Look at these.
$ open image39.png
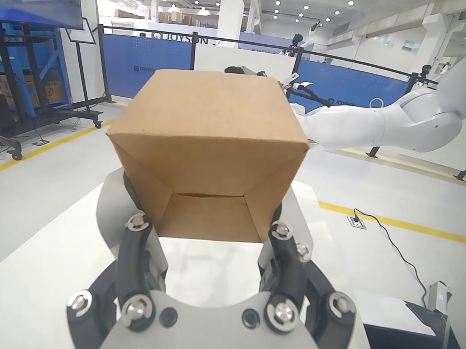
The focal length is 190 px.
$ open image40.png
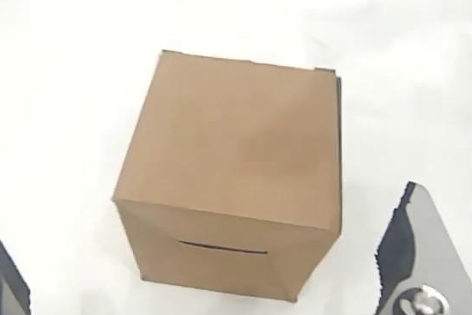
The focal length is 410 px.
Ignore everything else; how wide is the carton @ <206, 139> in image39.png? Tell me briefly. 83mm or so.
